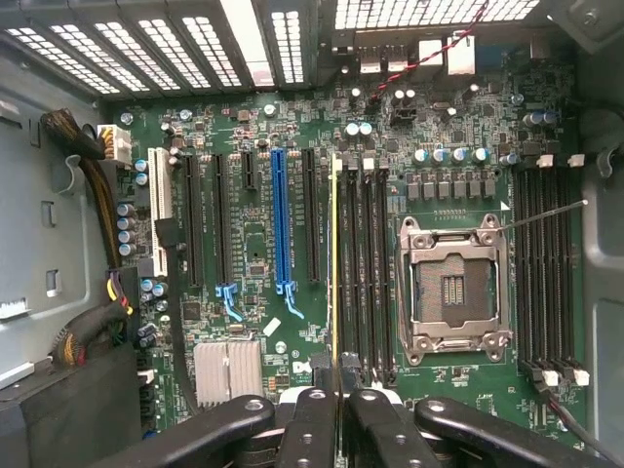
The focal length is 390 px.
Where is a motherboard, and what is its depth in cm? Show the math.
Pixel: (343, 210)
Edges: (127, 265), (579, 249)
Size in pixels = sqrt((579 - 127)**2 + (265 - 249)**2) = 452 px
Actual size ~ 31.6 cm
Distance from the camera = focal length * actual size / size in pixels = 390 * 31.6 / 452 = 27.3 cm
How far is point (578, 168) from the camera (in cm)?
26.1
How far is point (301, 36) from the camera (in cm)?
19.2
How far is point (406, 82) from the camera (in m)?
0.263
